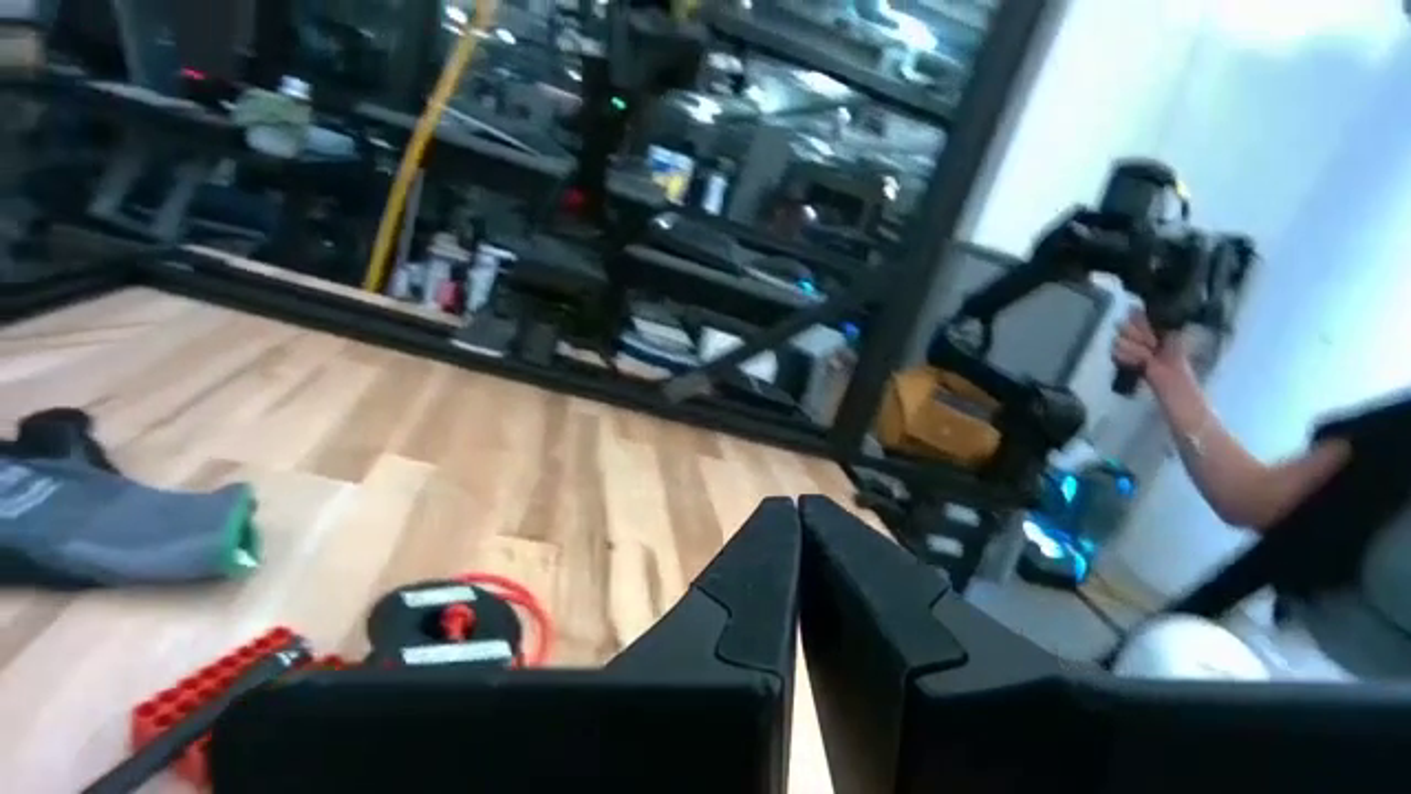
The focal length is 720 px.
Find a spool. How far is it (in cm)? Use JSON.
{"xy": [444, 625], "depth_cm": 32.3}
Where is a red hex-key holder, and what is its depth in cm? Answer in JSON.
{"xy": [159, 713], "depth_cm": 25.8}
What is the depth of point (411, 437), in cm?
55.3
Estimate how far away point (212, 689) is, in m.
0.275
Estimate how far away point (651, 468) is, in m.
0.646
